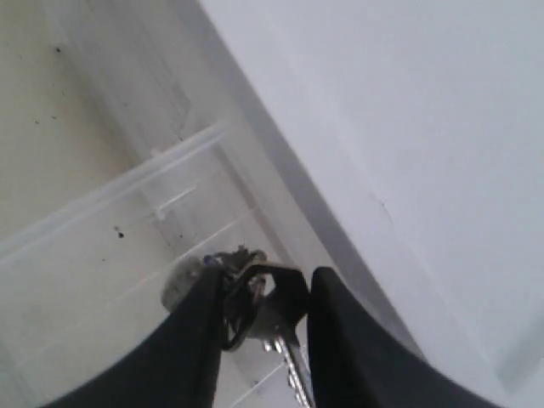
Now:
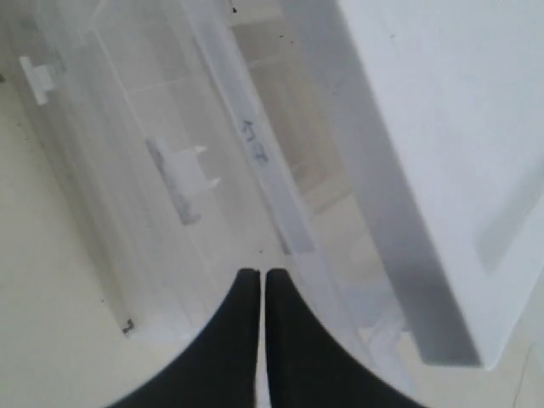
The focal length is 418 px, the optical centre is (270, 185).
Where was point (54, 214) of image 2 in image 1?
hidden
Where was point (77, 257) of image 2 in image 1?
hidden
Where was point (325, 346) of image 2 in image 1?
on the gripper
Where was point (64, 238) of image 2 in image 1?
hidden
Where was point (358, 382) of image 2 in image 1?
on the gripper
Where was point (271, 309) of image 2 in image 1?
on the gripper
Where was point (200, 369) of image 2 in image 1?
on the gripper
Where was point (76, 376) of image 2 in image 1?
out of view
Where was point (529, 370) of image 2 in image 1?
out of view
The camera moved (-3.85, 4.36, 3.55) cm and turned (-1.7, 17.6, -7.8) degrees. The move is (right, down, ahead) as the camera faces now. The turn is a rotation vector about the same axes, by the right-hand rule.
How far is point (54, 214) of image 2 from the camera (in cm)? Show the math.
Match in image 1: hidden, so can't triangulate
Depth by eye ≈ 26.7 cm
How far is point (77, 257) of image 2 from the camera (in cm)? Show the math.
Match in image 1: hidden, so can't triangulate
Depth by eye ≈ 26.9 cm
